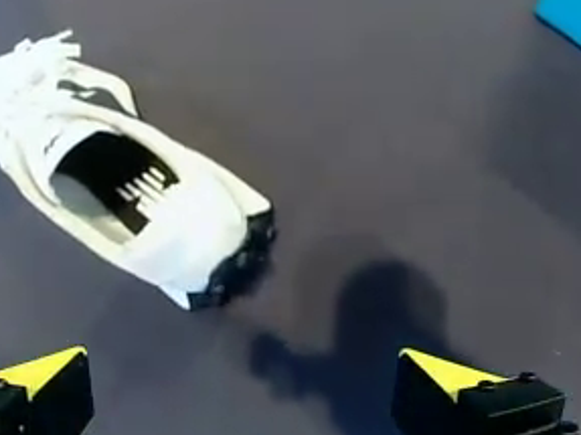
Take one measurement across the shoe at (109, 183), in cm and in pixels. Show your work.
True size ≈ 7.6 cm
Endpoints: (70, 231), (156, 129)
Size in the image = √((156 - 70)² + (231 - 129)²) = 133 px
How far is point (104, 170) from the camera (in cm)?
28.1
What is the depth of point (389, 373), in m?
0.256
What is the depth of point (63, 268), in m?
0.321
